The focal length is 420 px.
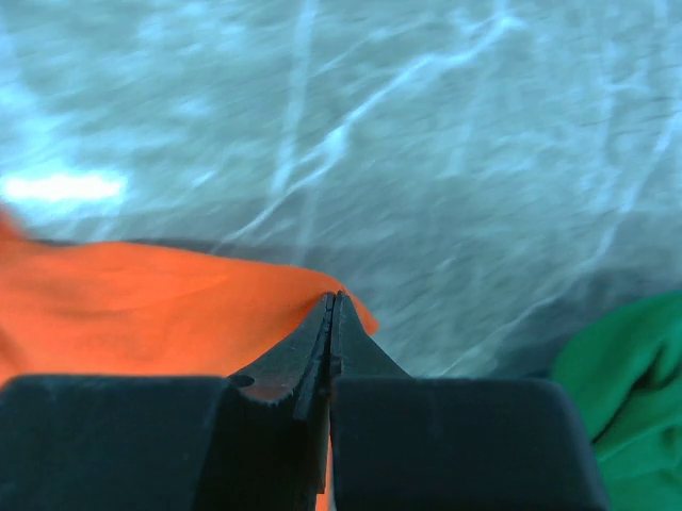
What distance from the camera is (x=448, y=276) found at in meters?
0.271

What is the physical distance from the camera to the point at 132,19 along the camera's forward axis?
0.652ft

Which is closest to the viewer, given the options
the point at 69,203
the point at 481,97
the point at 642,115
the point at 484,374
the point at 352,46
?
the point at 69,203

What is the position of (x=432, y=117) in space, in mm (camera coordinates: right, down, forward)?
(50, -83, 256)

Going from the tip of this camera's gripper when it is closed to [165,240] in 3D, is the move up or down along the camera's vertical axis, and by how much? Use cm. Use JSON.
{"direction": "up", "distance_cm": 2.5}

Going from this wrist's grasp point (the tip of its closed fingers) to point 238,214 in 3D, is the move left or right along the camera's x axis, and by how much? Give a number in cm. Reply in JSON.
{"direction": "left", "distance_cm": 5.5}

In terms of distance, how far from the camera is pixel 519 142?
0.914 feet

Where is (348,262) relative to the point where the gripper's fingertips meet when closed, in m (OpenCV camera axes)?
(0.005, -0.013, 0.099)

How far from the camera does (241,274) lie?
203mm

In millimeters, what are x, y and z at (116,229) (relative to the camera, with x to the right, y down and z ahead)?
(-116, -12, 206)

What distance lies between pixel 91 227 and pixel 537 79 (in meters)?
0.283

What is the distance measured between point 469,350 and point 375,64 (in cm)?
19.2

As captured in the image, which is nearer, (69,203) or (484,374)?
(69,203)

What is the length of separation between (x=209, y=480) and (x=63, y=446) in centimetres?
1.1

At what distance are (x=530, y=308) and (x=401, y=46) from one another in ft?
0.641

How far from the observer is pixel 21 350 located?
0.603ft

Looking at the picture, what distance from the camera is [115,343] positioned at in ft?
0.618

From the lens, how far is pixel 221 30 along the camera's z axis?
21.2 centimetres

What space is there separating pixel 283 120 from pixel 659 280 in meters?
0.323

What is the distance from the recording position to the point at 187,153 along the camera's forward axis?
213 millimetres

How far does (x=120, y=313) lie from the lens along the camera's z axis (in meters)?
0.189

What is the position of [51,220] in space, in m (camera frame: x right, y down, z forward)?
(-0.142, -0.016, 0.197)

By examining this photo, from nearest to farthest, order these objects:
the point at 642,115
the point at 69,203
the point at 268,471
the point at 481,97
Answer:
1. the point at 268,471
2. the point at 69,203
3. the point at 481,97
4. the point at 642,115

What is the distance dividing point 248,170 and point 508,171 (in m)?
0.169

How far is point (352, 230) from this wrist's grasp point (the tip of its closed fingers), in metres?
0.103

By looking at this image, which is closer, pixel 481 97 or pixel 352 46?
pixel 352 46
